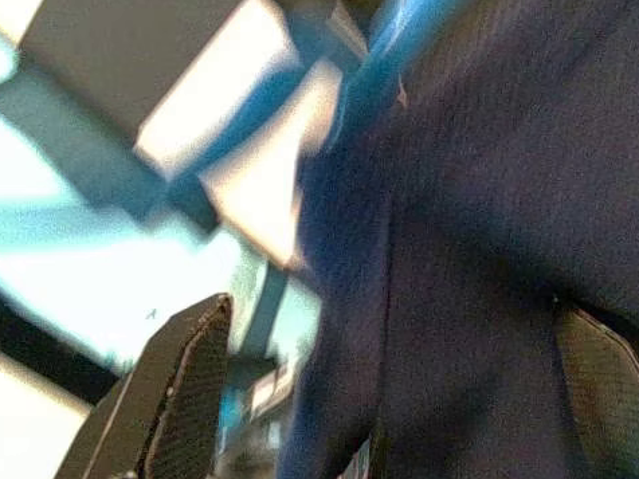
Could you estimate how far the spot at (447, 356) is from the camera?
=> about 4.2 inches
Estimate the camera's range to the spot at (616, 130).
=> about 3.9 inches
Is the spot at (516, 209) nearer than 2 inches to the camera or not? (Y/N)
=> N
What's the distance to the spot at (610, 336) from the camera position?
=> about 3.5 inches
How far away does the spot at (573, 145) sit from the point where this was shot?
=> about 3.9 inches
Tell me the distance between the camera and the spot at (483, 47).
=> about 3.4 inches
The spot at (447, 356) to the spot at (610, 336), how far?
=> about 1.2 inches
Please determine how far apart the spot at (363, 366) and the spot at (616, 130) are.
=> about 2.6 inches
